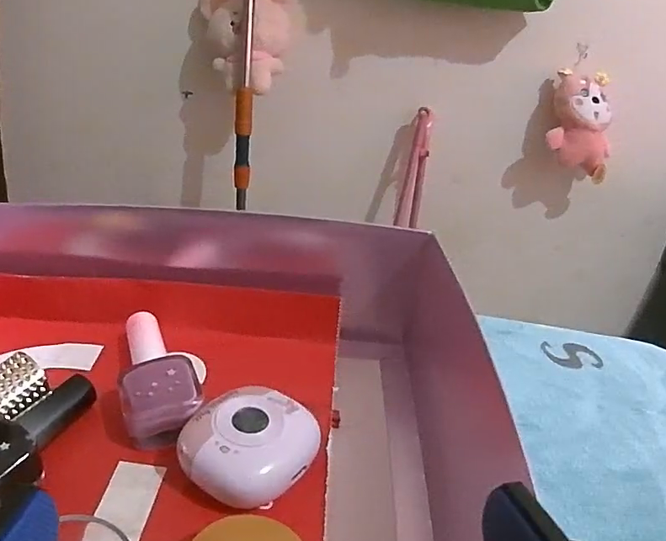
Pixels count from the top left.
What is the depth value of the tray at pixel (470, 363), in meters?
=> It's about 0.174 meters away.
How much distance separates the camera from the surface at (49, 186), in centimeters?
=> It's roughly 122.0 centimeters from the lens.
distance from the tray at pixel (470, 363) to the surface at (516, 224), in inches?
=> About 45.0 inches.
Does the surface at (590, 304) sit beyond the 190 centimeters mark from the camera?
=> no
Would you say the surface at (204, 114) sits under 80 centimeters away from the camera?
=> no
